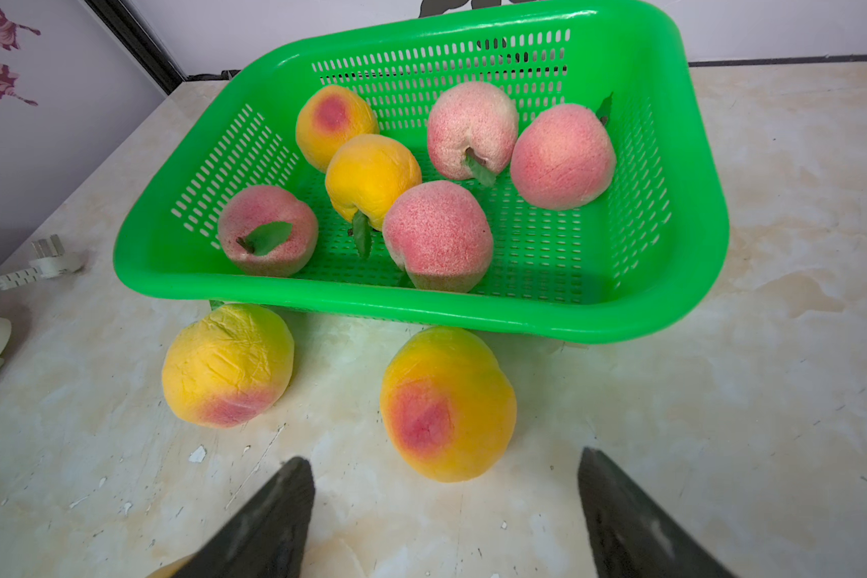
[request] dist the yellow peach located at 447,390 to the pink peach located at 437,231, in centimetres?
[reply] 9.4 cm
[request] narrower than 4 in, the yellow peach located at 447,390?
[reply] yes
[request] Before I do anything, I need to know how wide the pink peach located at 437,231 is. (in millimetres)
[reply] 66 mm
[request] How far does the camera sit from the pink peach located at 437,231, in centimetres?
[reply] 21.9 cm
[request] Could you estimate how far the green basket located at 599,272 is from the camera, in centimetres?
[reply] 25.5 cm
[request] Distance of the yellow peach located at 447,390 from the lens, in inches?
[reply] 6.7 in
